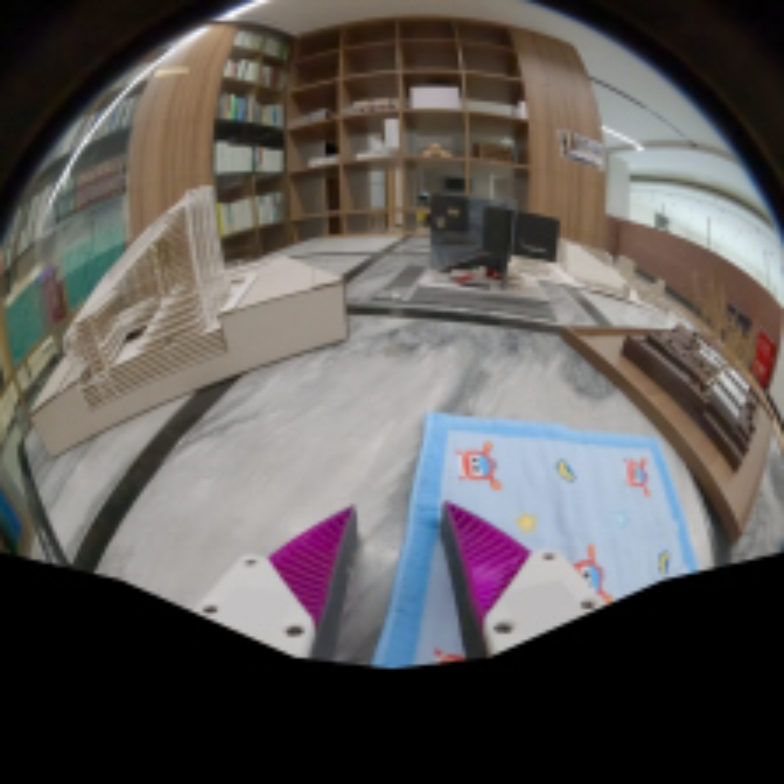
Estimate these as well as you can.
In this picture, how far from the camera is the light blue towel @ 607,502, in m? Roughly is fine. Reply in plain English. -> In this image, the depth of the light blue towel @ 607,502 is roughly 0.19 meters.
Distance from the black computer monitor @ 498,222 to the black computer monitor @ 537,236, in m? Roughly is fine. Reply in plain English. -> The segment joining the black computer monitor @ 537,236 and the black computer monitor @ 498,222 has a length of 0.08 meters.
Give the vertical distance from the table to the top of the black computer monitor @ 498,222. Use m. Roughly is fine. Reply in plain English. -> The top of the black computer monitor @ 498,222 is 0.18 meters above the table.
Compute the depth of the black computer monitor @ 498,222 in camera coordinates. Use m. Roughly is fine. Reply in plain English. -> Relative to the camera, the black computer monitor @ 498,222 sits at a depth of 0.50 meters.
